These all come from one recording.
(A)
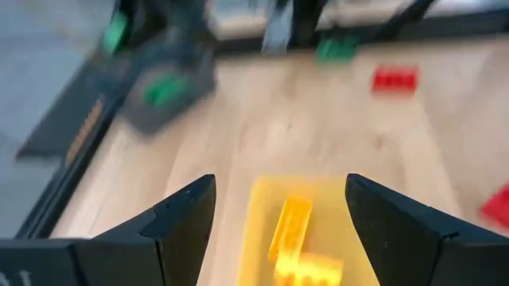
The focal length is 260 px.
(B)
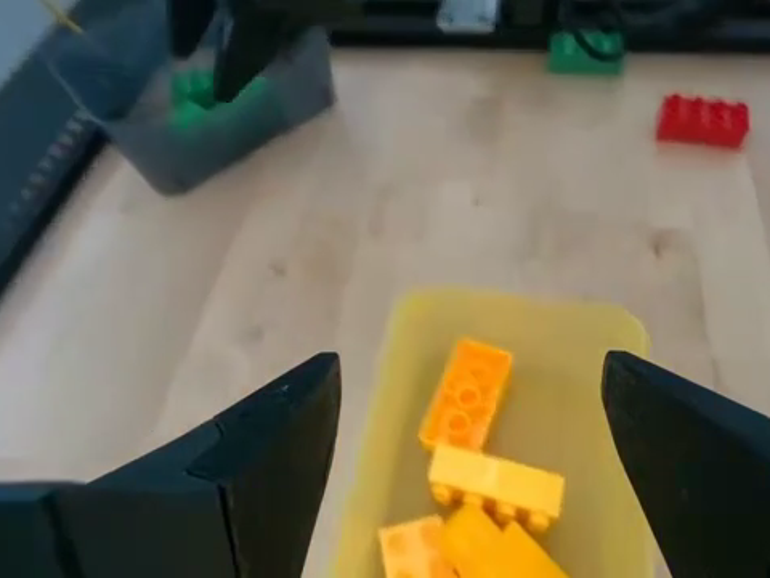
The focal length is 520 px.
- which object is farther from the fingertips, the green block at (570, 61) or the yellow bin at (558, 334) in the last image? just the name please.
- the green block
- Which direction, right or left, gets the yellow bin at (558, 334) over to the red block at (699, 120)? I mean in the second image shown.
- right
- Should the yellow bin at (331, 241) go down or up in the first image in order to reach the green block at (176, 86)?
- up
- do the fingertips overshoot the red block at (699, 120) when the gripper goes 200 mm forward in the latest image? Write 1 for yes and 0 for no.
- 0
